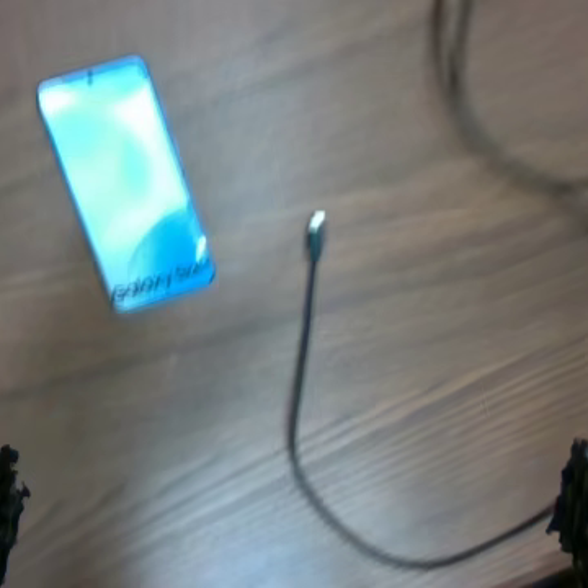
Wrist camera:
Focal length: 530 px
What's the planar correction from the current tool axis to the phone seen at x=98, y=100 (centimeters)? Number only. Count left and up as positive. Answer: [11.4, 3.4]
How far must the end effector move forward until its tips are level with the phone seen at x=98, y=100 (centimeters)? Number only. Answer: 29.8
